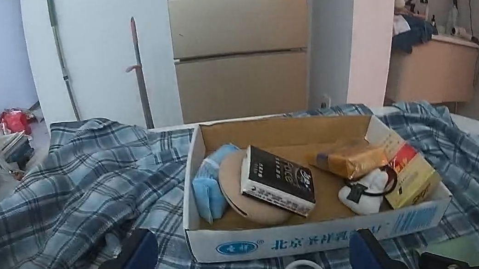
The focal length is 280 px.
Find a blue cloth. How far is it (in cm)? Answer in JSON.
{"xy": [211, 202], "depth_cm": 24.6}
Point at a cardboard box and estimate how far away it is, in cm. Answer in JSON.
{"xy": [231, 238], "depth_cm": 20.0}
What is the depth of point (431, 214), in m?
0.221
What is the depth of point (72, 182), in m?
0.280
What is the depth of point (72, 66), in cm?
131.4
